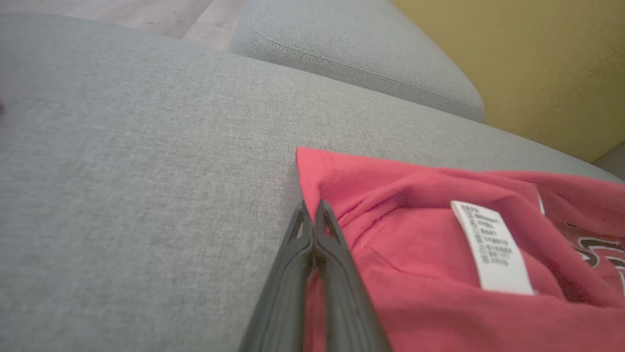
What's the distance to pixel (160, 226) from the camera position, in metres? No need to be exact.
Approximately 0.10 metres
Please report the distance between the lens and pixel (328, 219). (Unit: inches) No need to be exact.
Approximately 4 inches
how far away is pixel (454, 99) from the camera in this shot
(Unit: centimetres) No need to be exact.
Approximately 48 centimetres
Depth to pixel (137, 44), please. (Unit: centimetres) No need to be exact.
Approximately 19 centimetres
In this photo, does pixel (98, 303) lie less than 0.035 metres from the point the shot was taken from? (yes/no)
No
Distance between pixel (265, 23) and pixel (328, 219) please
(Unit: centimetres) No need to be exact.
Approximately 43 centimetres
